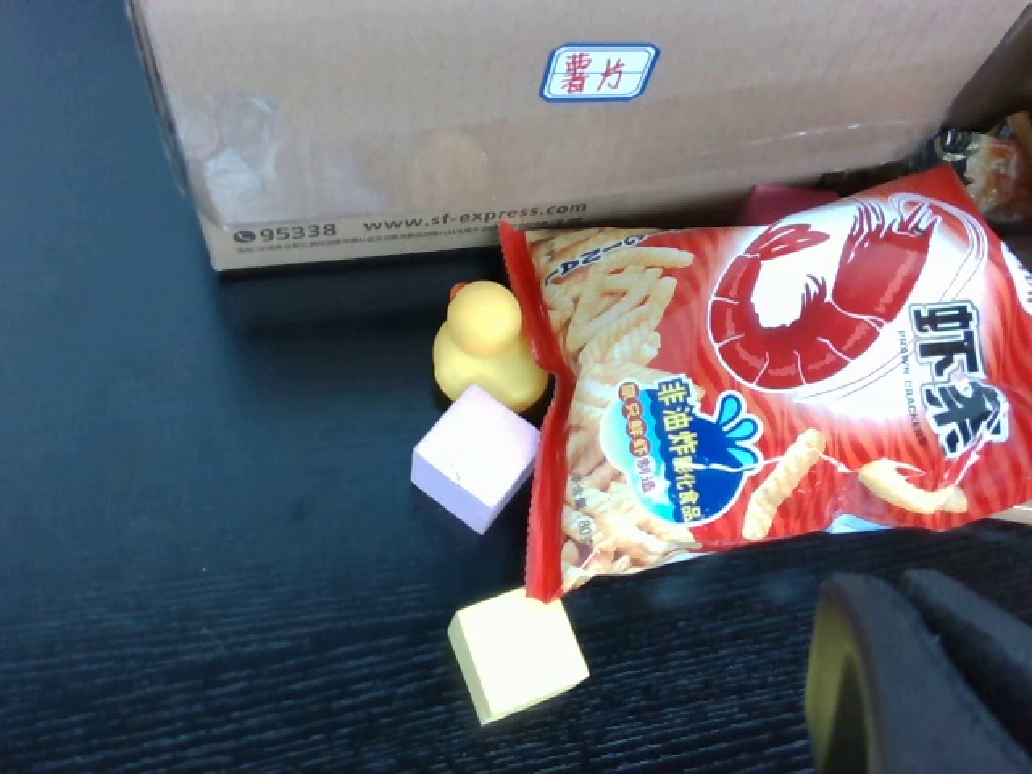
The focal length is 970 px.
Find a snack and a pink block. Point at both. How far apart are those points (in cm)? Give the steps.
Snack: at (765, 382), depth ≈ 33.5 cm
Pink block: at (474, 458), depth ≈ 36.2 cm
Gap across the image ≈ 10.5 cm
Depth gap = 36.2 - 33.5 = 2.7 cm
Straight-line distance = sqrt(gap across the image^2 + depth gap^2) = sqrt(10.5^2 + 2.7^2) = 10.8 cm
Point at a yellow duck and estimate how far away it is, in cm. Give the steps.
Location: (481, 347)
Opposite edges: (456, 290), (501, 402)
Size in pixels = sqrt((501 - 456)^2 + (402 - 290)^2) = 121 px
Physical size ≈ 4.9 cm
Depth = focal length * physical size / size in pixels = 970 * 4.9 / 121 = 39.3 cm
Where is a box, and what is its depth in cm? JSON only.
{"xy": [342, 129], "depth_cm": 34.3}
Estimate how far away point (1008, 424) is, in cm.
33.6
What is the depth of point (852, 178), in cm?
43.3
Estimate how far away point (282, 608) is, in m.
0.36
